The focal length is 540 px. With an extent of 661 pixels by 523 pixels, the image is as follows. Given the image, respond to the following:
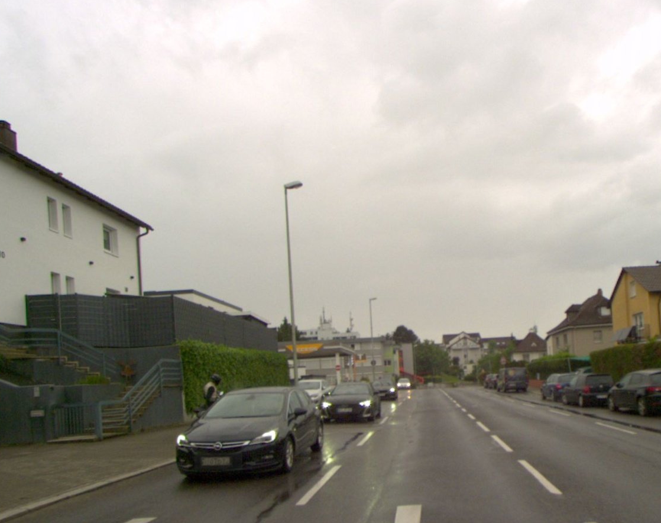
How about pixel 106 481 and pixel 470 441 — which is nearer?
pixel 106 481

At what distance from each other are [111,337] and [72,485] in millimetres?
12408

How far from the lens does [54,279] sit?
2317 centimetres

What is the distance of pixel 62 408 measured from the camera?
614 inches

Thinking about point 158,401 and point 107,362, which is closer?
point 158,401

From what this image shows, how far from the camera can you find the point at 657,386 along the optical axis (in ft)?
47.3

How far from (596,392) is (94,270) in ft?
70.8

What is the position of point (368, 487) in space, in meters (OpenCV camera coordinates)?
(0.57, 3.38, 7.70)

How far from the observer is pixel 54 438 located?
1551 centimetres

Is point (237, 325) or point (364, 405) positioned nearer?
point (364, 405)

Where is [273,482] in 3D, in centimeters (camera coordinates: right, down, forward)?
(-91, 363, 870)

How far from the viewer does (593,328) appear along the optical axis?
54.1 m

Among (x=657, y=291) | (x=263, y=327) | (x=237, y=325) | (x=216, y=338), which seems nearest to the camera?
(x=216, y=338)

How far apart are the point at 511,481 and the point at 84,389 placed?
1390 cm

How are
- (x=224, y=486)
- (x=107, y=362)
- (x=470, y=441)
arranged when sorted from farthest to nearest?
(x=107, y=362) → (x=470, y=441) → (x=224, y=486)

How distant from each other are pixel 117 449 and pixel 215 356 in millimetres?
8477

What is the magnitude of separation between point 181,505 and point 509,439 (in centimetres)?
779

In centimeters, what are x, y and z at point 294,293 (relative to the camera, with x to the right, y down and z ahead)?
(-135, 158, 2513)

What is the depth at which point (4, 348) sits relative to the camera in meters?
18.7

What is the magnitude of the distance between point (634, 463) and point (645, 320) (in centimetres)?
3567

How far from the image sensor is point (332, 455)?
11491 mm

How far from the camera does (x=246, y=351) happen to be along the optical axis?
87.4 ft

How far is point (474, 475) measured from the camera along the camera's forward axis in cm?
805
